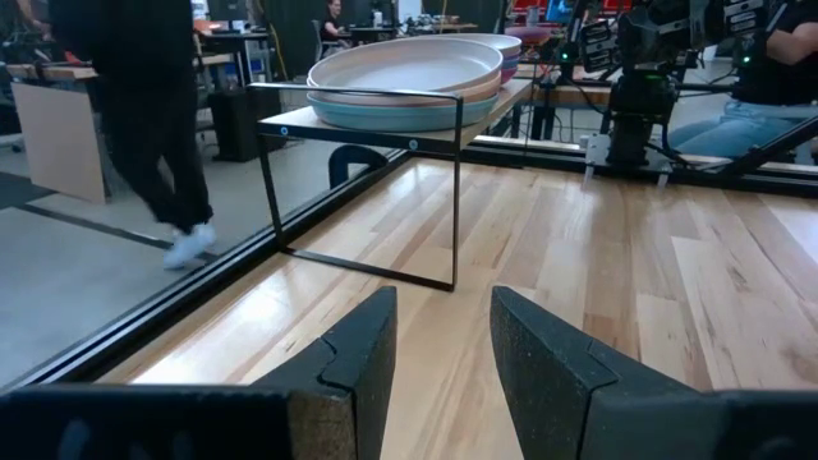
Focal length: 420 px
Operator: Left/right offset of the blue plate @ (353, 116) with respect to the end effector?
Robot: Left 0.060 m.
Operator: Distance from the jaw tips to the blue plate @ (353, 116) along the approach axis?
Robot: About 0.261 m.
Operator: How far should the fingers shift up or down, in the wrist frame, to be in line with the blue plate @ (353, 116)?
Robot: Up 0.029 m.
